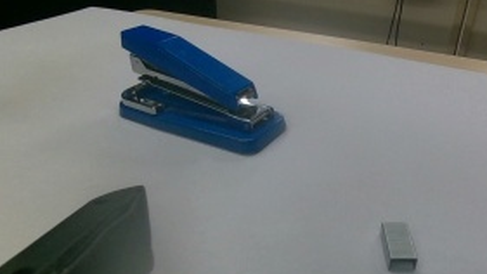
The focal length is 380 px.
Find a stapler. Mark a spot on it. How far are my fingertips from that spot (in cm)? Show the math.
Where the fingertips would meet: pixel (327, 194), depth: about 11.2 cm
Stapler: pixel (191, 99), depth: about 27.2 cm
Ahead = object depth - fingertip depth = 27.2 - 11.2 = 16.0 cm
Right of the fingertips: about -8.5 cm
Down from the fingertips: about -5.9 cm
Distance = sqrt(ahead^2 + right^2 + down^2) = sqrt(16.0^2 + (-8.5)^2 + (-5.9)^2) = 19.1 cm
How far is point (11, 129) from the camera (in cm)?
28.4
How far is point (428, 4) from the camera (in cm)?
133.5
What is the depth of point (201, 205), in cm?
21.2
